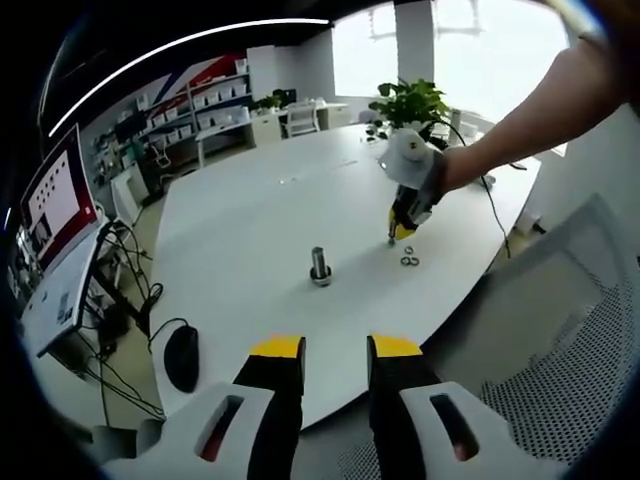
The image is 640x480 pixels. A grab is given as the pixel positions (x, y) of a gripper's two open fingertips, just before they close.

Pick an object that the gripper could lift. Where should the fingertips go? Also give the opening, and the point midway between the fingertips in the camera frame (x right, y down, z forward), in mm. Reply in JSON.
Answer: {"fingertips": [[307, 269], [332, 263]], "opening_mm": 41, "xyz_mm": [-19, 38, 331]}

